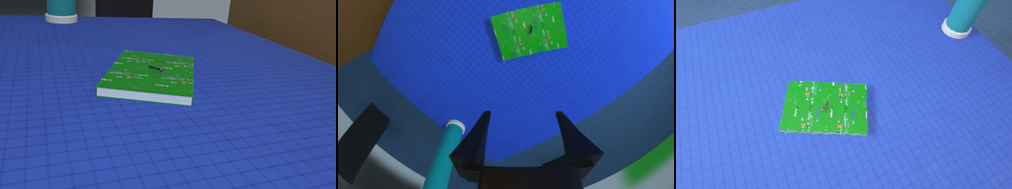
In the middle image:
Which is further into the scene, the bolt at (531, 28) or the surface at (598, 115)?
The surface at (598, 115) is farther.
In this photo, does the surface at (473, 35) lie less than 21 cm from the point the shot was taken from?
nope
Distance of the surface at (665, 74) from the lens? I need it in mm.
Estimated at 1192 mm.
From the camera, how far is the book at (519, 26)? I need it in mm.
About 381 mm from the camera.
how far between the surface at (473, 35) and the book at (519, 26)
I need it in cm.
Around 14.4 cm, point to point.
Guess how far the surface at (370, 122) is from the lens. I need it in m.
Depth: 1.617 m.
